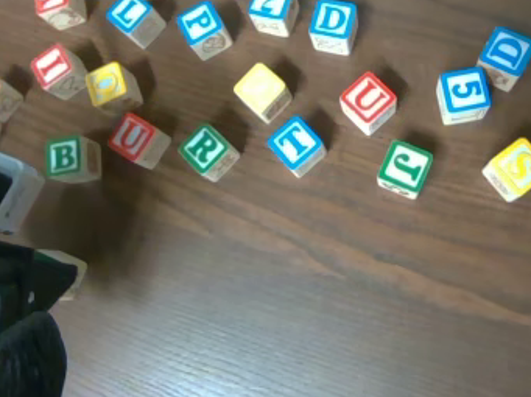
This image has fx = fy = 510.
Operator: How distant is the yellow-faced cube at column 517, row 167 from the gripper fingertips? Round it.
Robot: The gap is 11 in.
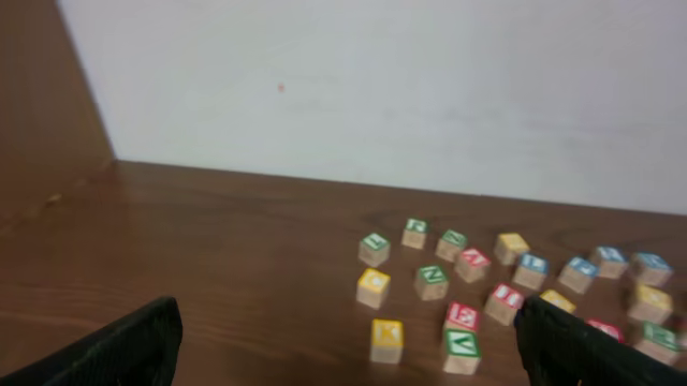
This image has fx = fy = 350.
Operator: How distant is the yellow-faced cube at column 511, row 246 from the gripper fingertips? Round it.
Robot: The gap is 17 in.
